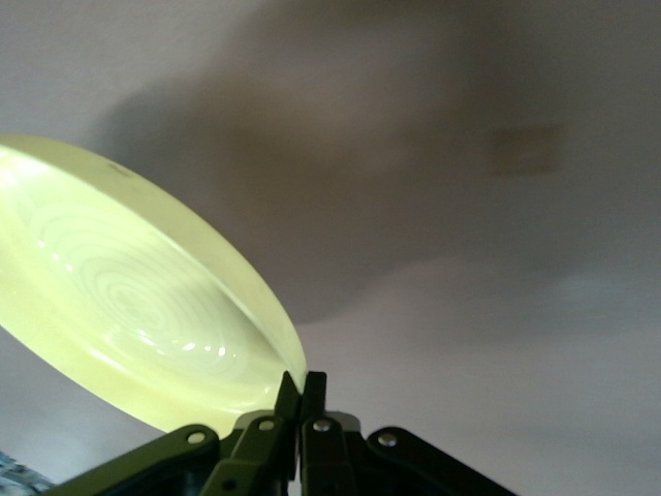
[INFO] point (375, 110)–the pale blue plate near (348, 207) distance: not in frame
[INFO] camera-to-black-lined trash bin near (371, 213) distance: not in view
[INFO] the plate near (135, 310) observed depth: 18 cm
